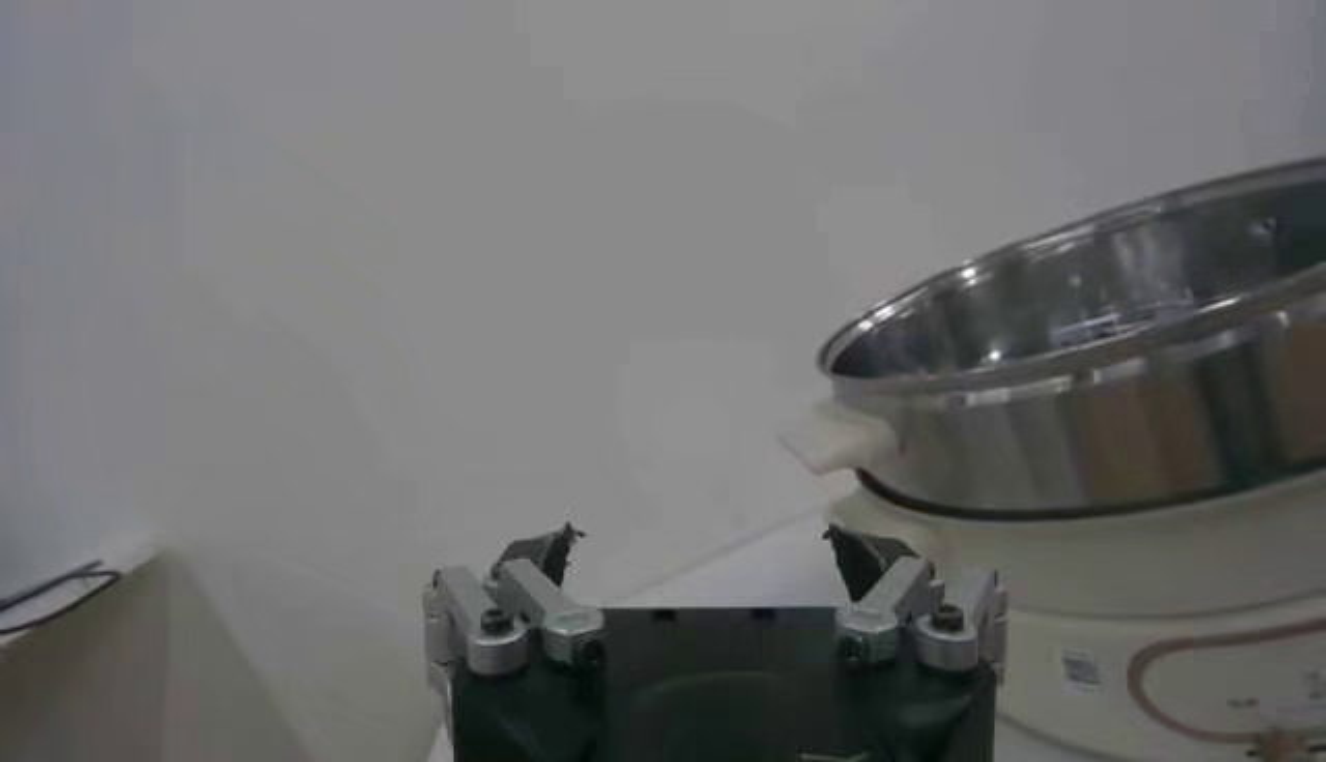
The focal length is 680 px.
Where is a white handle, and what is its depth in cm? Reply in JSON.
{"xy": [840, 437], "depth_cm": 35.7}
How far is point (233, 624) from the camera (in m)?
0.706
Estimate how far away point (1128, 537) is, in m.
0.288
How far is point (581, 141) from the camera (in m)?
0.652
